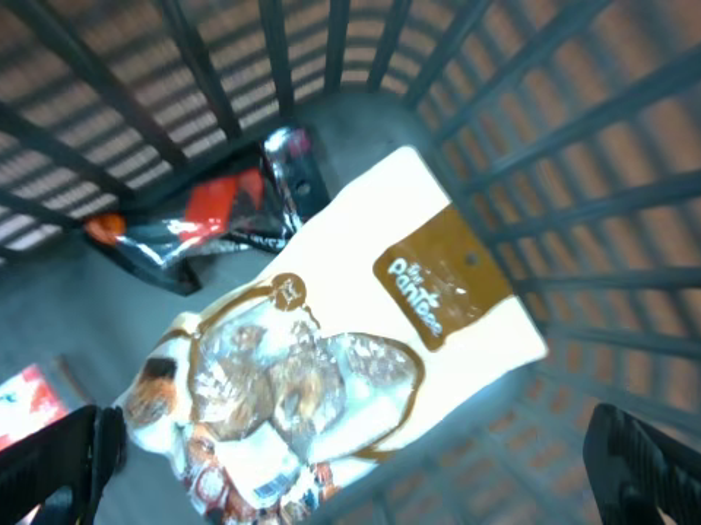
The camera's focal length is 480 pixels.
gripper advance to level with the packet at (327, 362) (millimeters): 153
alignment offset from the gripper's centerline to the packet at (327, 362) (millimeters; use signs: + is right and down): -12, 102
